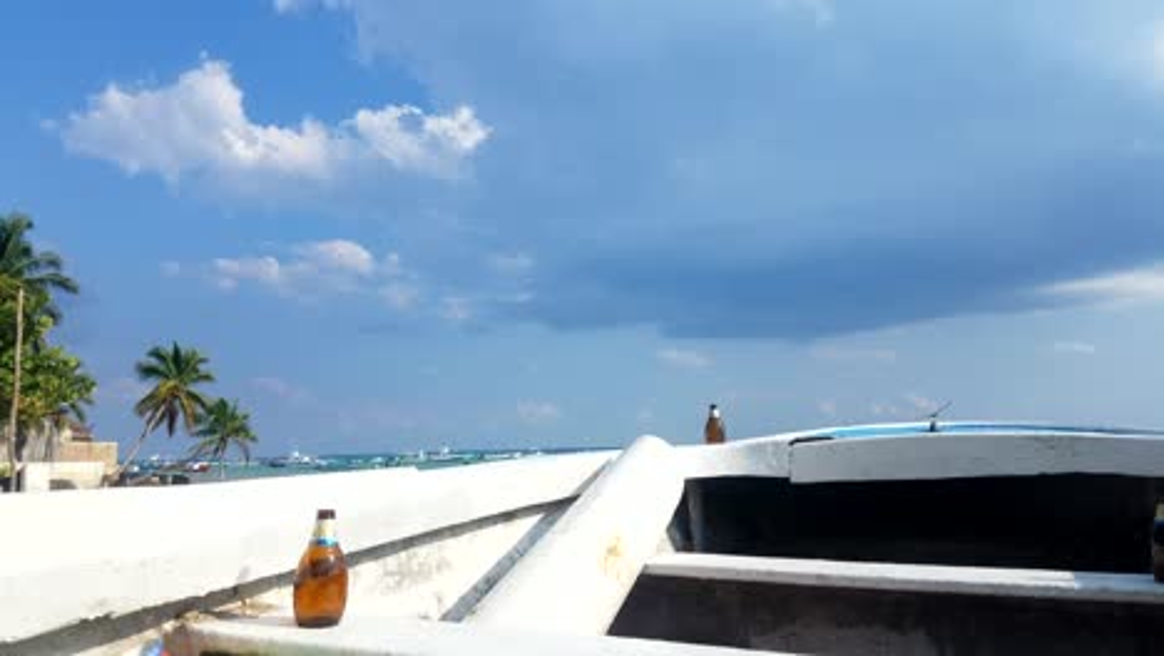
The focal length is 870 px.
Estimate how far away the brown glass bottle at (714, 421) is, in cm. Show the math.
Endpoints: (711, 403), (716, 444)
Real span ≈ 33.0 cm
Span in the image = sqrt((716 - 711)^2 + (444 - 403)^2) = 41 px
Distance from the camera = focal length * real span / span in the image = 870 * 33.0 / 41 = 700.2 cm
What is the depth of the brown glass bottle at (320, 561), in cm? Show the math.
Endpoints: (320, 509), (320, 628)
Real span ≈ 31.3 cm
Span in the image = 628 - 509 = 119 px
Distance from the camera = focal length * real span / span in the image = 870 * 31.3 / 119 = 228.8 cm
